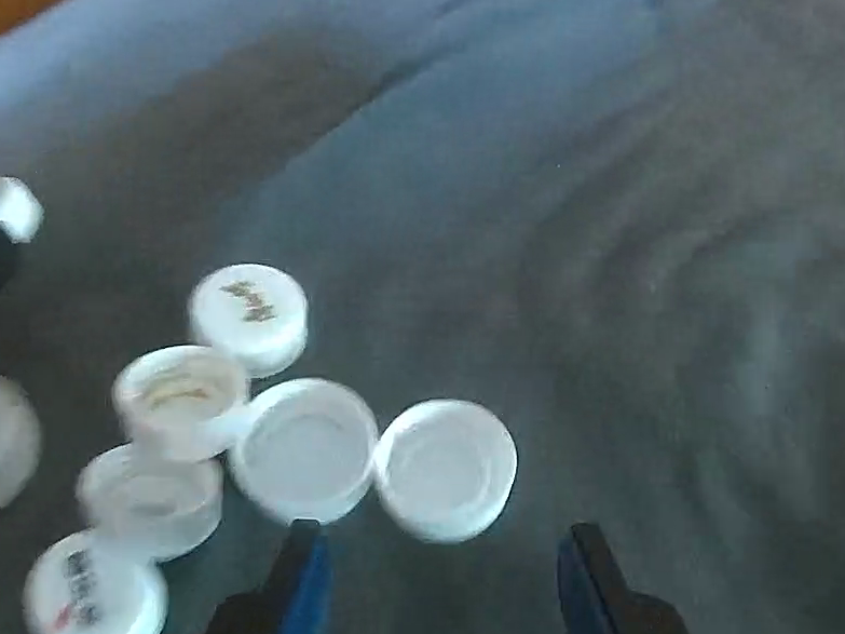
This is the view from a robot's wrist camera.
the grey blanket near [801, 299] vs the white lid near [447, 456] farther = the grey blanket
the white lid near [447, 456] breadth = 3.0 cm
